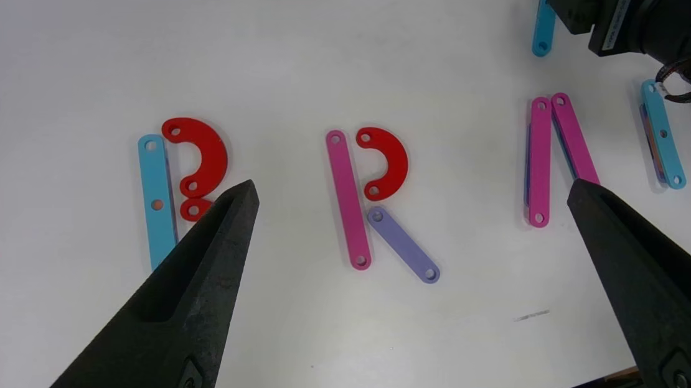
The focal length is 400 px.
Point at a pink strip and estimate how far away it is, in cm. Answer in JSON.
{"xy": [336, 137], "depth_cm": 37.1}
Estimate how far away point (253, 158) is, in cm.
35.9
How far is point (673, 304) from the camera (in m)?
0.08
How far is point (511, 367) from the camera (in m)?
0.37
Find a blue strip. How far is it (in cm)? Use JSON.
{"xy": [652, 98], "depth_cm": 42.3}
